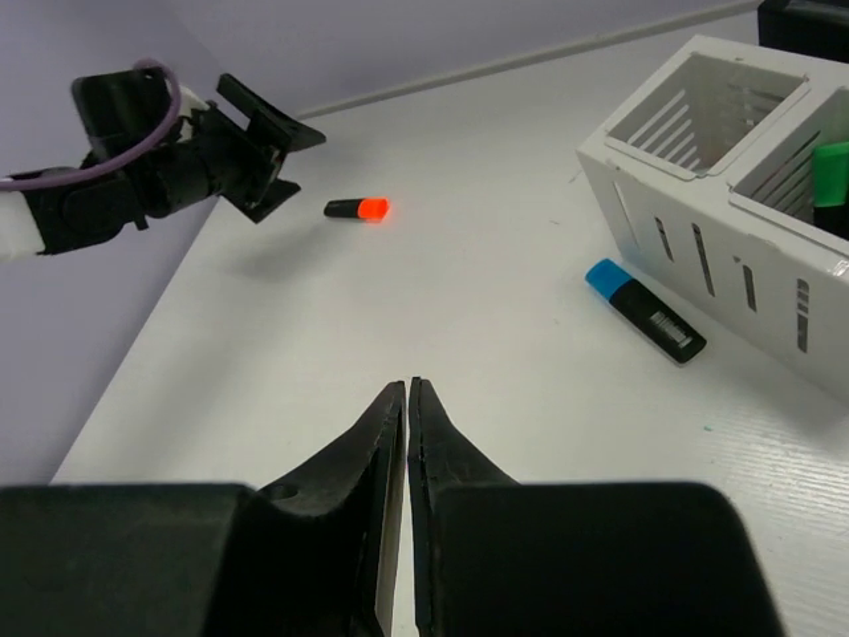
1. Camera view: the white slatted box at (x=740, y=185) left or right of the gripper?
Right.
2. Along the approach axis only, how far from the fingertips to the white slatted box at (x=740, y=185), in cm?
13.9cm.
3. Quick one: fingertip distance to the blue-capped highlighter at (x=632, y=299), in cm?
28.5cm.
